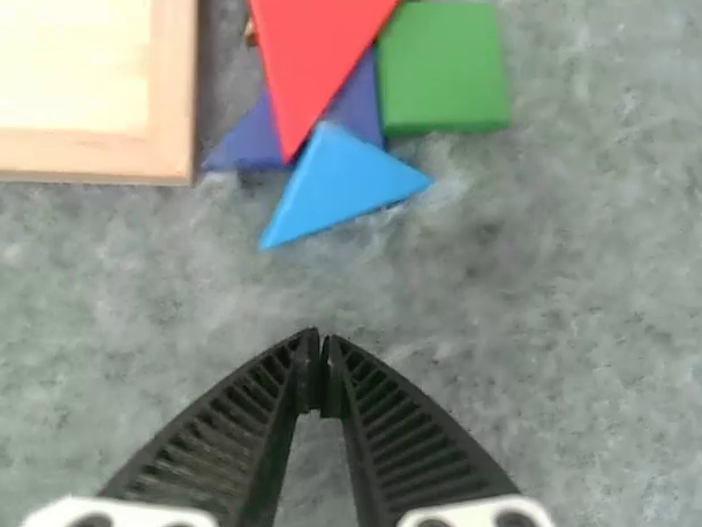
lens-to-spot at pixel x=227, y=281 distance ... 12.6 cm
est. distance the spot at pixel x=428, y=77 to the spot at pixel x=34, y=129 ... 9.5 cm
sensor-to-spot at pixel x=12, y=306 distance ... 11.4 cm
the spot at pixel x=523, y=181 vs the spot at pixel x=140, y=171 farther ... The spot at pixel x=523, y=181
